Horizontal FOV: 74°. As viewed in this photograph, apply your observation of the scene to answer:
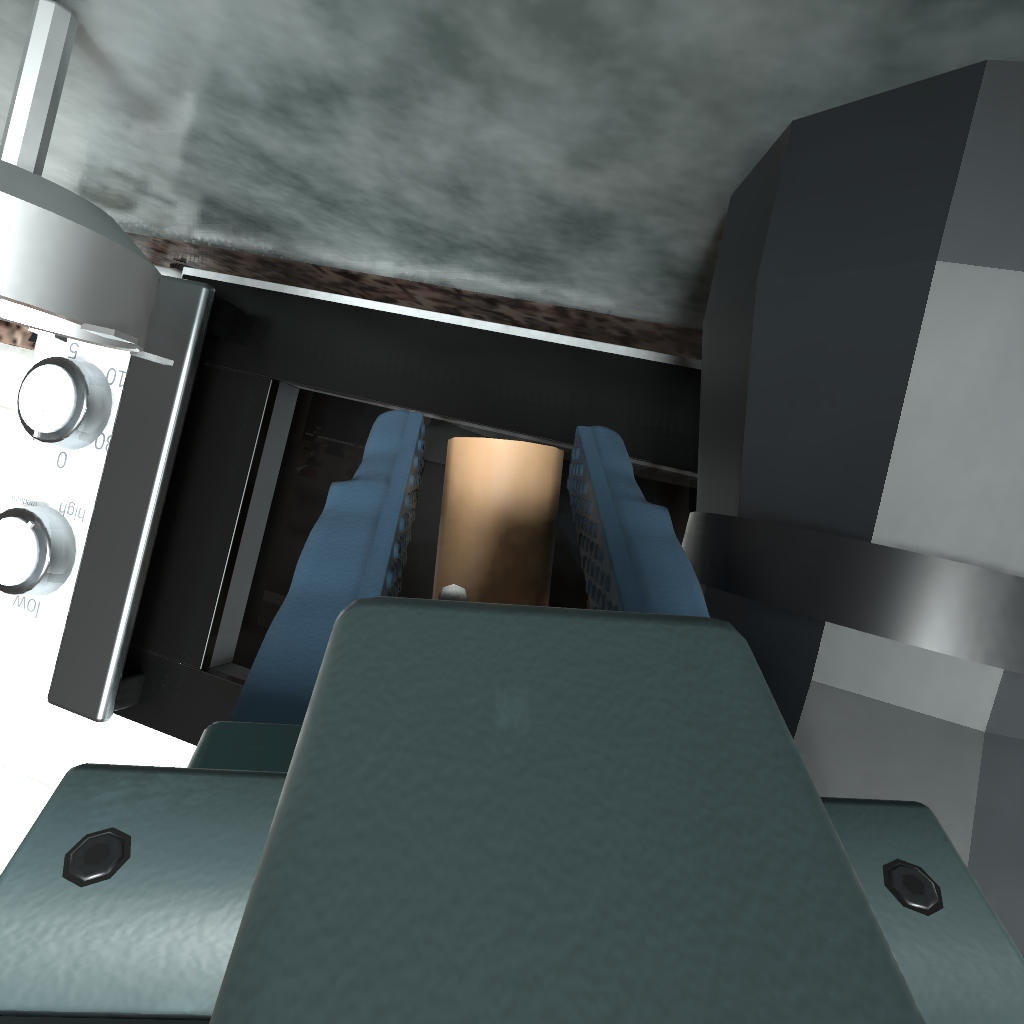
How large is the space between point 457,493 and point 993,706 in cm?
9.7

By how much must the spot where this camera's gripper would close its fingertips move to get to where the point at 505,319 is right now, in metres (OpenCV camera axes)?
(0.000, -0.077, 0.156)

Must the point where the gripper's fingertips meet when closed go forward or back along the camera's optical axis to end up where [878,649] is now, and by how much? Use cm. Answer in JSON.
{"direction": "back", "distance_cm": 6.0}

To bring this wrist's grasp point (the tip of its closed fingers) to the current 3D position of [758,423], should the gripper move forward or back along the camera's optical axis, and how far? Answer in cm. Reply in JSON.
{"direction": "back", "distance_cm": 4.3}

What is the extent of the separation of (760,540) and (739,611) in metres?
0.014

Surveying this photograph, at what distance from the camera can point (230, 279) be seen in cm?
32.0

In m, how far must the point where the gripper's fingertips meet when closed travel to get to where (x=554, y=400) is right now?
0.116

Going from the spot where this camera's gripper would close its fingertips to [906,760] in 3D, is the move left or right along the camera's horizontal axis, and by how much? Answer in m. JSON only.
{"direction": "right", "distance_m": 0.064}

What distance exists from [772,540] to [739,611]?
15 mm

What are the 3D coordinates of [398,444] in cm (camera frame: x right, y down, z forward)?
(-2.4, -1.4, 14.5)

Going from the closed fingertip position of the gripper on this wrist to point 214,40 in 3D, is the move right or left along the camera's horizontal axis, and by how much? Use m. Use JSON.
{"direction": "left", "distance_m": 0.060}

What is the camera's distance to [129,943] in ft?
0.159

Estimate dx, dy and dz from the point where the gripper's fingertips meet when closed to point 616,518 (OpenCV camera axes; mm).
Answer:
(23, 17, -40)

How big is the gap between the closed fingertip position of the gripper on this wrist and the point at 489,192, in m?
0.073

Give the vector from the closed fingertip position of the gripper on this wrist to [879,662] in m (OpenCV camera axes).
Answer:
(0.062, 0.039, -0.060)

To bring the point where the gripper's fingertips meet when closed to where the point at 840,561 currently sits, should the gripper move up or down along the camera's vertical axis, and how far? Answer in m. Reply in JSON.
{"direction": "down", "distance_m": 0.024}

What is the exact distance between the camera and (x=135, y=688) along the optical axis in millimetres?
314

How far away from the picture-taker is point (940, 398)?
10.3cm

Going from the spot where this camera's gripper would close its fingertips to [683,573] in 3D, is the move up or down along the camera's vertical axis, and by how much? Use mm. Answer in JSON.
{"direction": "down", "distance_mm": 26}

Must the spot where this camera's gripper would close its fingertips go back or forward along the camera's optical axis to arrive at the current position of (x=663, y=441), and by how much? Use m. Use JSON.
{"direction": "forward", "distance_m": 0.098}
